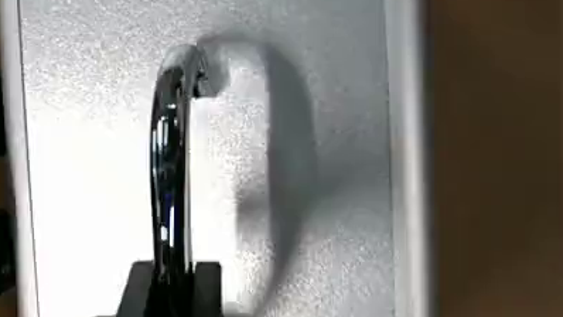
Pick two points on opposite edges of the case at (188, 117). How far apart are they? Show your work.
Real size ~ 15.0 cm
Endpoints: (8, 124), (423, 109)
Size in pixels = sqrt((423 - 8)**2 + (124 - 109)**2) = 415 px
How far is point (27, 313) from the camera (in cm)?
21.5
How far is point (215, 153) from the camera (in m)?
0.190
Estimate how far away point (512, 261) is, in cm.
30.9
